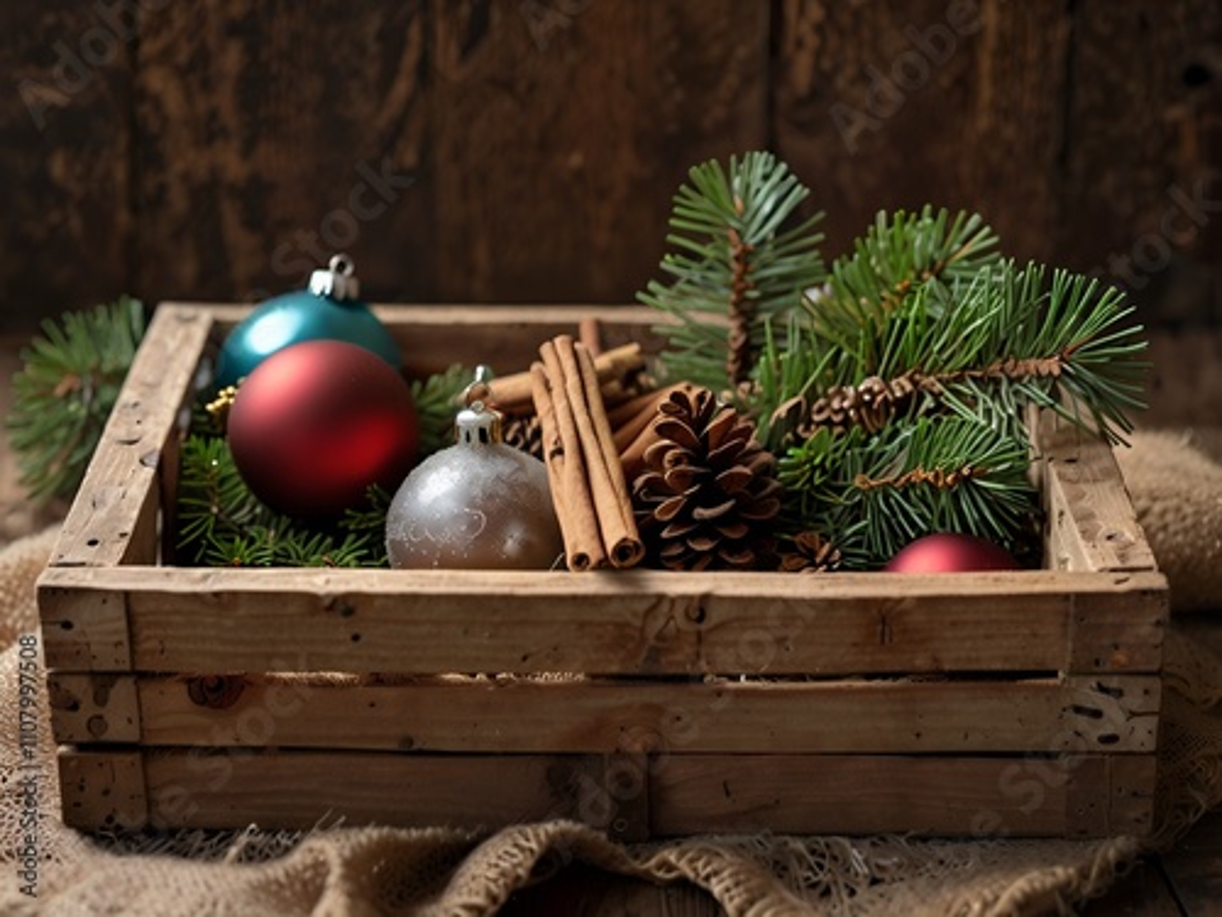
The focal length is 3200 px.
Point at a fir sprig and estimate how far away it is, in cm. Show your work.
Position in the image: (964, 355)
Opposite edges: (763, 380), (1140, 336)
Size in pixels = sqrt((1140 - 763)^2 + (380 - 336)^2) = 380 px
Real size: about 13.7 cm
Depth = focal length * real size / size in pixels = 3200 * 13.7 / 380 = 115.4 cm
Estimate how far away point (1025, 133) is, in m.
1.516
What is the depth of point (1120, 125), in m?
1.520
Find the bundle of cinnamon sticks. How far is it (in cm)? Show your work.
Position in the image: (582, 458)
Opposite edges: (556, 338), (607, 566)
Size in pixels = sqrt((607 - 556)^2 + (566 - 338)^2) = 234 px
Real size: about 8.2 cm
Depth = focal length * real size / size in pixels = 3200 * 8.2 / 234 = 112.1 cm
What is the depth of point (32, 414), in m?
1.339
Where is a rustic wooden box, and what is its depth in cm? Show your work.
Position in the image: (587, 666)
Opposite edges: (50, 637), (1154, 695)
Size in pixels = sqrt((1154 - 50)^2 + (695 - 637)^2) = 1106 px
Real size: about 36.9 cm
Depth = focal length * real size / size in pixels = 3200 * 36.9 / 1106 = 106.8 cm
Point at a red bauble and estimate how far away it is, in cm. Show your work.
Position in the image: (321, 429)
Opposite edges: (233, 453), (414, 404)
Size in pixels = sqrt((414 - 233)^2 + (453 - 404)^2) = 188 px
Real size: about 6.8 cm
Depth = focal length * real size / size in pixels = 3200 * 6.8 / 188 = 115.7 cm
